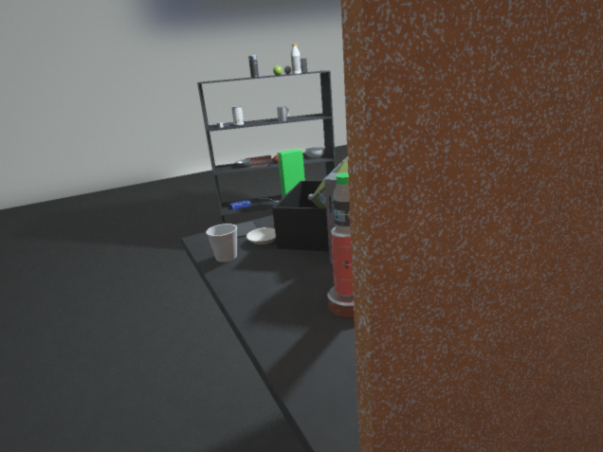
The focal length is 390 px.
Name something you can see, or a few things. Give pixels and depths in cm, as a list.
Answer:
- bottle (341, 205): 69.8 cm
- bowl (262, 236): 116.5 cm
- cup (224, 243): 101.0 cm

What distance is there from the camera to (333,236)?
0.731m

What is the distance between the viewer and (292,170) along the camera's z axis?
2587 millimetres

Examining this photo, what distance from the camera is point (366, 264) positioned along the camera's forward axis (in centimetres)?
25.8

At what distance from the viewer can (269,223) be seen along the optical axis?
127.3cm

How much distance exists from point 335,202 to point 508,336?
39.7cm

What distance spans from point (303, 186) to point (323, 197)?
0.795 feet

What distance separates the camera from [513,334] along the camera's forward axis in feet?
1.194

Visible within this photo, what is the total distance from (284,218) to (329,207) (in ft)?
0.539

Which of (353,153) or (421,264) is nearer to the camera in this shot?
(353,153)

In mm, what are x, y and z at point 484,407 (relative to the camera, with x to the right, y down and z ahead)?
(176, 175, 379)

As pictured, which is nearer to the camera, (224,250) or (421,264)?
(421,264)

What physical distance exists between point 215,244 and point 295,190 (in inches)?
12.41

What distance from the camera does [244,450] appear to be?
1.379 metres

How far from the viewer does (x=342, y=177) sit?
0.686 m

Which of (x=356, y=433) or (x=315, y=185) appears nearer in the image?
(x=356, y=433)

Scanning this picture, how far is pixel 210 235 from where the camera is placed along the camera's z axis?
1007 millimetres

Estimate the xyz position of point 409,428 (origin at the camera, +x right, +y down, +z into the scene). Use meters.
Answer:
(0.090, 0.170, 0.332)
